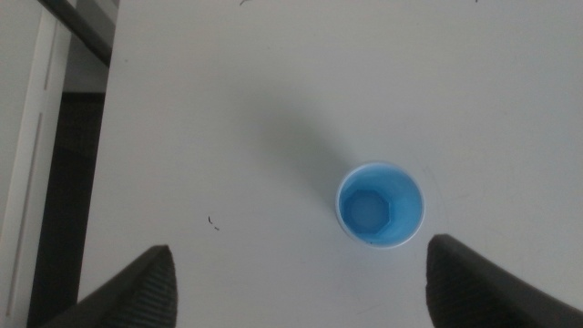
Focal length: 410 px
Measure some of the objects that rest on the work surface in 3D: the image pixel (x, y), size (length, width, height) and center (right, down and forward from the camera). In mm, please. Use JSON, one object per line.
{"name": "blue plastic cup", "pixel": [379, 205], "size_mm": [72, 61, 72], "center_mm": [76, 39, 371]}

